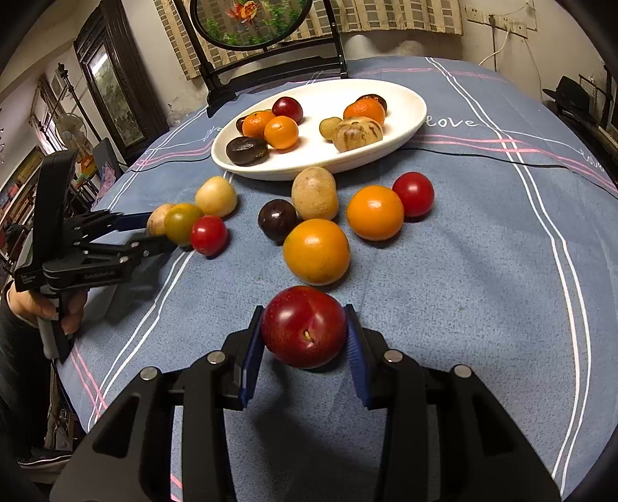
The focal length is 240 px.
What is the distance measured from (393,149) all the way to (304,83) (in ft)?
1.386

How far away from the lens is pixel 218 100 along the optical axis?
508 millimetres

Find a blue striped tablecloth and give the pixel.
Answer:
(483, 251)

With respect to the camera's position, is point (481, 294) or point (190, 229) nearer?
point (481, 294)

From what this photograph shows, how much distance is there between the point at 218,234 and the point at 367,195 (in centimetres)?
11.2

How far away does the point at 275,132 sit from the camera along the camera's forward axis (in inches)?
8.74

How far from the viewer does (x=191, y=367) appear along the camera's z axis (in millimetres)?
68

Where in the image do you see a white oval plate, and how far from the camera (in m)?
(404,112), 0.225 m

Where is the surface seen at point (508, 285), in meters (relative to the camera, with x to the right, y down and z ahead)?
(0.122, 0.020, 0.103)

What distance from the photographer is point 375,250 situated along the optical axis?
0.146 metres

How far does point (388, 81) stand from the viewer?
33.8 cm

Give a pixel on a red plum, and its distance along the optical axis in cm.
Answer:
(304, 326), 9.5 cm

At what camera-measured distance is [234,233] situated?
0.634 feet

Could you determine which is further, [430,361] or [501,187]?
[501,187]

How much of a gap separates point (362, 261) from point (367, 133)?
0.110 metres

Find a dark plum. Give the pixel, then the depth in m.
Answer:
(277, 219), 0.158 m

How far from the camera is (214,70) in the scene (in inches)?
17.87

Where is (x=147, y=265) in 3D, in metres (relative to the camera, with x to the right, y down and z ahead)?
(-0.160, 0.013, 0.202)

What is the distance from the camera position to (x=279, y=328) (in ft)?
0.312

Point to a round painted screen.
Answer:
(251, 22)

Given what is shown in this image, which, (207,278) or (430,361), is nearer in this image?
(430,361)

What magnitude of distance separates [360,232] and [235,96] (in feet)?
2.011
